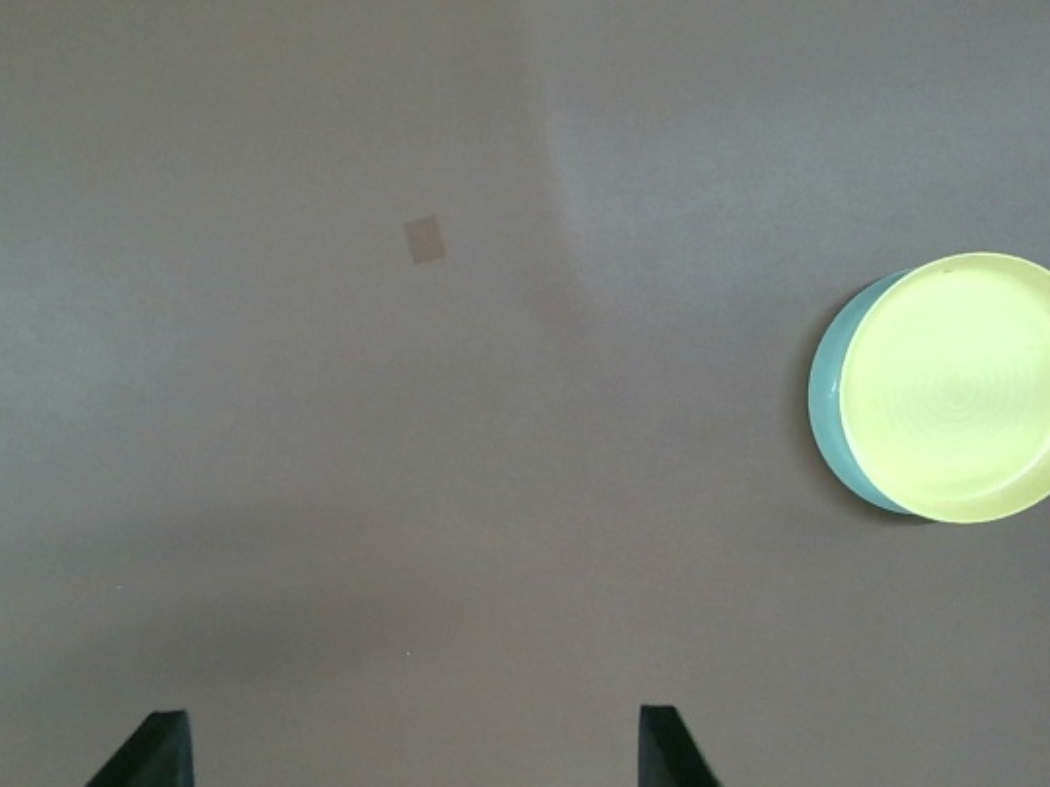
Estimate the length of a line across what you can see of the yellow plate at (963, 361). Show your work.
Physical size ~ 18.6 cm
Edges: (961, 256), (961, 521)
Size in the image = 521 - 256 = 265 px
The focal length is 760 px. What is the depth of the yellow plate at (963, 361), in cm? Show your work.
Depth = focal length * physical size / size in the image = 760 * 18.6 / 265 = 53.3 cm
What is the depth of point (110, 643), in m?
0.57
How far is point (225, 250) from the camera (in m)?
0.54
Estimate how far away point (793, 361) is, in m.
0.55
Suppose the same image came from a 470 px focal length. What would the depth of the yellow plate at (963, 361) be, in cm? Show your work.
Depth = focal length * physical size / size in the image = 470 * 18.6 / 265 = 33.0 cm
